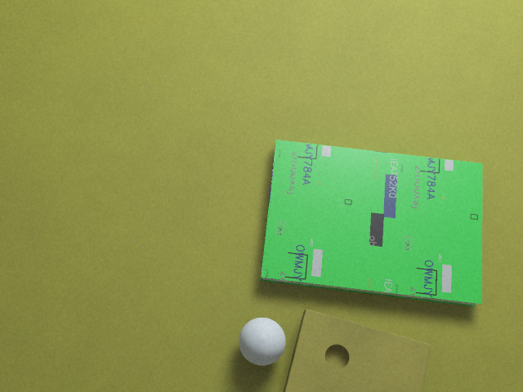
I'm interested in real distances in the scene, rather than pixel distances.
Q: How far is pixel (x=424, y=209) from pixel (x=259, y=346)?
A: Roughly 21.3 cm.
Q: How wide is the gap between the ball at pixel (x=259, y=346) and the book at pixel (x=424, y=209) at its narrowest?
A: Roughly 3.8 cm.
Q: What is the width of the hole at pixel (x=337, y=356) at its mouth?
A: Roughly 2.2 cm.
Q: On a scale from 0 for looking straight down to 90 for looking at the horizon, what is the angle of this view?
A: Roughly 18 degrees.
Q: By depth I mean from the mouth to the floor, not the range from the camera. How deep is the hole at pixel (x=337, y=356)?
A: Roughly 1.0 cm.
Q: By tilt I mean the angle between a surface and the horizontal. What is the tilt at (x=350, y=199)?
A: Roughly 0 degrees.
